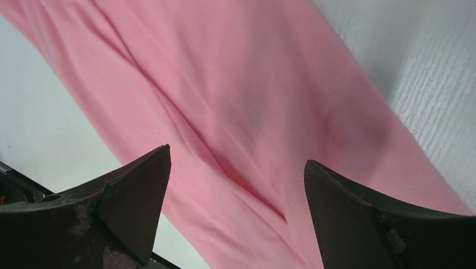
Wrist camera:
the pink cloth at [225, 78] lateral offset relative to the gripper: Left 0.3 inches.
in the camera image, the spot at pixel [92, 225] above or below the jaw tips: Below.
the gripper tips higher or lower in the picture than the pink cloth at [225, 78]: Lower.
